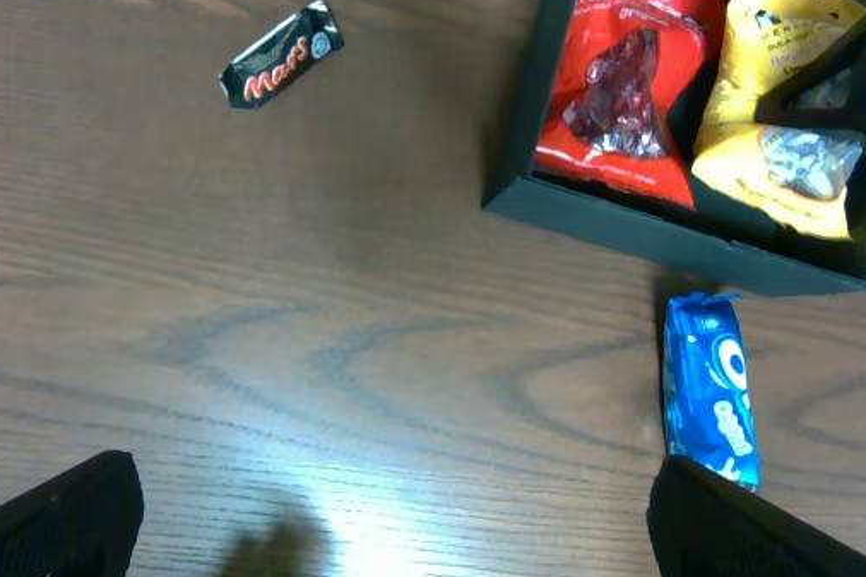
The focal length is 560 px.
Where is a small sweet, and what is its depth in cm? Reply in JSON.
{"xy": [281, 55], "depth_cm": 33.4}
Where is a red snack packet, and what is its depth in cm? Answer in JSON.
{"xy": [635, 53], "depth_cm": 32.8}
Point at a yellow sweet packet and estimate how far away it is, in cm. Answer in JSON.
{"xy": [781, 168], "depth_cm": 29.6}
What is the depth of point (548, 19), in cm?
34.3
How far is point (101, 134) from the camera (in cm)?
34.5
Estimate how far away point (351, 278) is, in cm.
35.1
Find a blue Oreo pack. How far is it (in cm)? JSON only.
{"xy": [707, 406], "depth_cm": 32.3}
